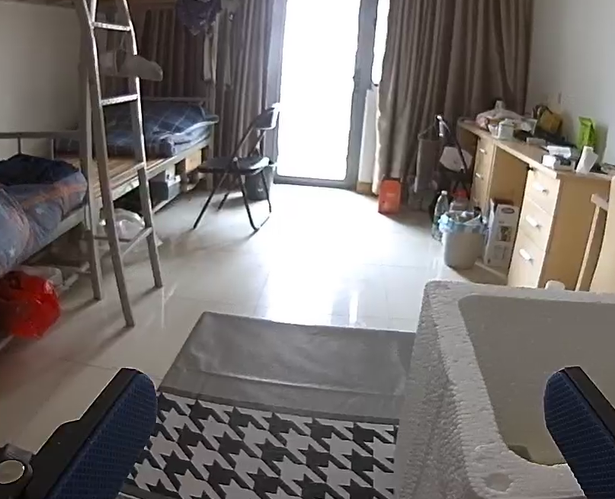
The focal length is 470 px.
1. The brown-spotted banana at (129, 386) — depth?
no brown-spotted banana visible
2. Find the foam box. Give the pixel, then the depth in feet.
(460, 466), 0.5 ft
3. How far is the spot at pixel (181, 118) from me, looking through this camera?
10.7 ft
